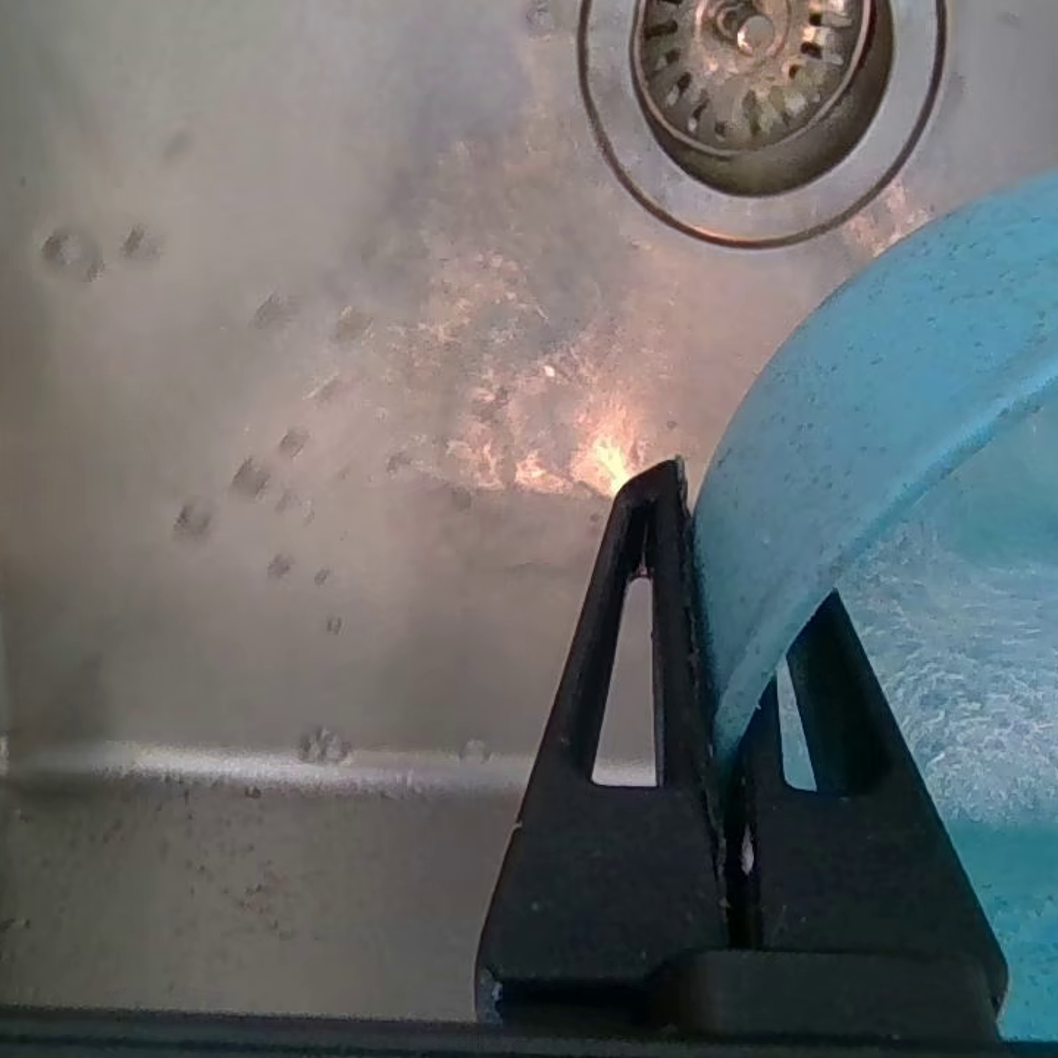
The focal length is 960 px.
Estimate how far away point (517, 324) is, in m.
0.318
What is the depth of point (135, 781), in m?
0.343
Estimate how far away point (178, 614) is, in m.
0.332
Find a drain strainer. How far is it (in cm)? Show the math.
Pixel: (756, 97)
Edge pixels: (592, 122), (922, 122)
Span in pixels = 922 - 592 = 330 px
Real span ≈ 11.0 cm
Depth = focal length × real span / span in pixels = 960 × 11.0 / 330 = 32.0 cm
